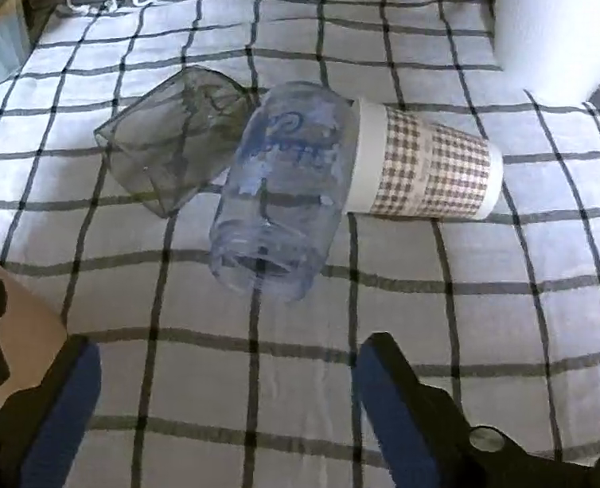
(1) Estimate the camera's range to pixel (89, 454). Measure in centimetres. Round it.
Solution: Approximately 24cm.
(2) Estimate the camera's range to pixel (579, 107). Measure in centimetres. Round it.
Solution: Approximately 38cm.
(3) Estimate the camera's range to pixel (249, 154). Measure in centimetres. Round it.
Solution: Approximately 27cm.
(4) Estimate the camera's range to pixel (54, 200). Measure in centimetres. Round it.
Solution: Approximately 33cm.
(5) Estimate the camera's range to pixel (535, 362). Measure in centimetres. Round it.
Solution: Approximately 26cm.
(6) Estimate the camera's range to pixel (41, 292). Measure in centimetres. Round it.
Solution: Approximately 29cm.
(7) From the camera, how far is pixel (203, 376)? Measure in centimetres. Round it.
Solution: Approximately 26cm.
